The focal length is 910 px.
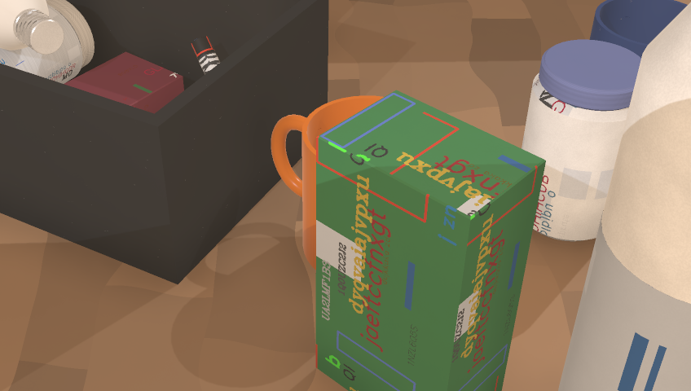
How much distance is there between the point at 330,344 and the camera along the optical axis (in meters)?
0.503

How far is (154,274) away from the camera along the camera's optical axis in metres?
0.585

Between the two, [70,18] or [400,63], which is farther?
[400,63]

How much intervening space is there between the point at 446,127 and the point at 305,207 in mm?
165

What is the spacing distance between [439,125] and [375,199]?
0.167 feet

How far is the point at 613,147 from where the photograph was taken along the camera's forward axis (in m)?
0.567

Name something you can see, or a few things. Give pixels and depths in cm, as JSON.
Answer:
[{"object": "box", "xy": [419, 248], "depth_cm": 41.3}, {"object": "jar", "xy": [578, 132], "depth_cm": 56.1}, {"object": "bulb", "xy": [28, 27], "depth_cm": 62.6}]

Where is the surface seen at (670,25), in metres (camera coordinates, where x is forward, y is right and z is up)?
(0.340, 0.121, 0.063)

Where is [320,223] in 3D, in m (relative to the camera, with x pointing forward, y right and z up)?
(0.457, -0.012, -0.014)

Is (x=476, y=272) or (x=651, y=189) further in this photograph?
(x=476, y=272)

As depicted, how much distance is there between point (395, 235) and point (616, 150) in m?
0.215

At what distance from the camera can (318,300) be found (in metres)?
0.491

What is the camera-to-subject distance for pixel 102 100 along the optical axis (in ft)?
1.723

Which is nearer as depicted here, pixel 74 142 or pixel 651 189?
pixel 651 189

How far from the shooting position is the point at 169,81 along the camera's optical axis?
2.255ft

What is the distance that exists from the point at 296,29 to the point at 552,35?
33.1 centimetres

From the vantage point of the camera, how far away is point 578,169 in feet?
1.892

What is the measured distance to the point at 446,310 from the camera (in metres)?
0.420
